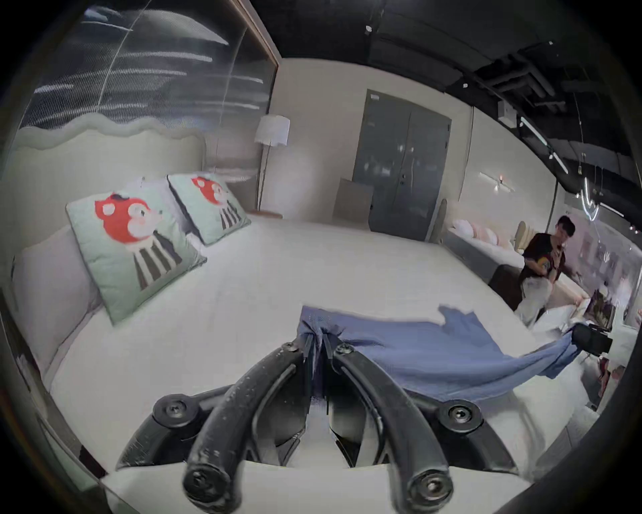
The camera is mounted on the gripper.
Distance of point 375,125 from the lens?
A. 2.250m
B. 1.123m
A
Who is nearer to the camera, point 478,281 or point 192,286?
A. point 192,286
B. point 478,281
A
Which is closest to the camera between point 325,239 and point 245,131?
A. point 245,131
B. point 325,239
B
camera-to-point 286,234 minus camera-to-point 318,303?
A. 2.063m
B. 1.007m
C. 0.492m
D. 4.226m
C
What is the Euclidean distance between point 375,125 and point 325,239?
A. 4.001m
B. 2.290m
B
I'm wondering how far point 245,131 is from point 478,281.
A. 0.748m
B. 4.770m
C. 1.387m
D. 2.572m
D
